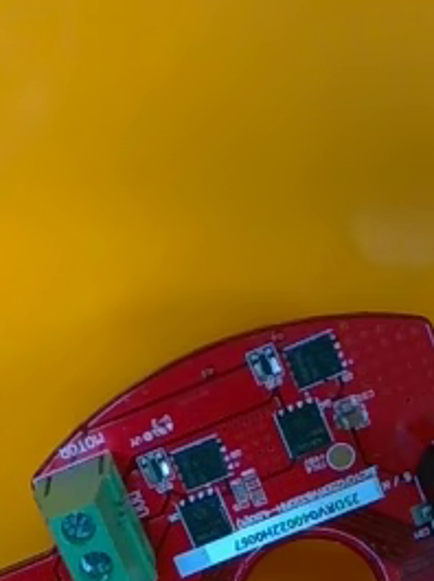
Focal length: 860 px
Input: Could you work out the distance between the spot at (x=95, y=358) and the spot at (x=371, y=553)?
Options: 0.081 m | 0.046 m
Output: 0.046 m
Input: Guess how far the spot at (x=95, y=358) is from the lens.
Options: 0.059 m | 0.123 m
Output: 0.123 m
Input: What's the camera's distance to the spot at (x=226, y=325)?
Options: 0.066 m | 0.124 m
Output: 0.124 m
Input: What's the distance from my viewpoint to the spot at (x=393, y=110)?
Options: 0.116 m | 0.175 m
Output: 0.116 m
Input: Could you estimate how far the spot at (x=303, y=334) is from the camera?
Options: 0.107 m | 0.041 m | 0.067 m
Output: 0.107 m
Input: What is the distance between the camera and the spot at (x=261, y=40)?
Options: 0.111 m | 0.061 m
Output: 0.111 m
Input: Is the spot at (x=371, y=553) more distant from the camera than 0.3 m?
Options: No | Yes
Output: No
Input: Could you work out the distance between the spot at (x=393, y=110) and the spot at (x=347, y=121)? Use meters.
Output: 0.006 m
